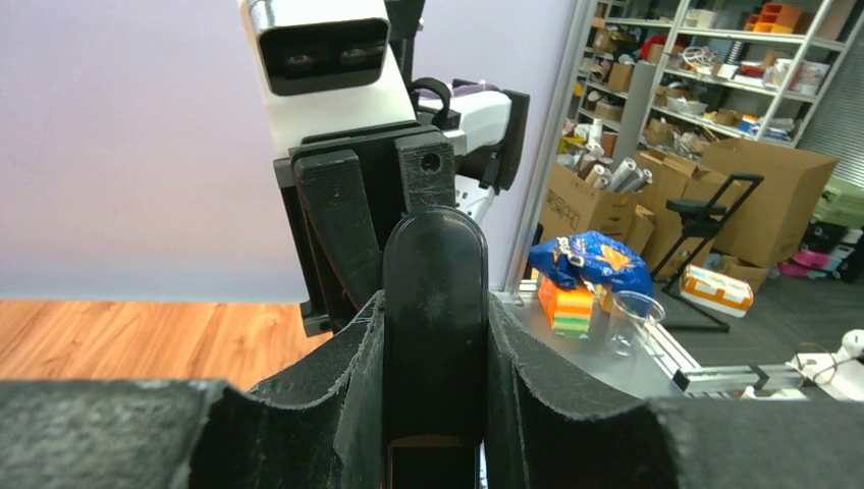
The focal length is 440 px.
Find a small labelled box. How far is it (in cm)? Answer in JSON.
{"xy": [718, 292], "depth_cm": 272.4}
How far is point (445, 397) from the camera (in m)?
0.114
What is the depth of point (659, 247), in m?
2.876
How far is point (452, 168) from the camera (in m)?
0.170
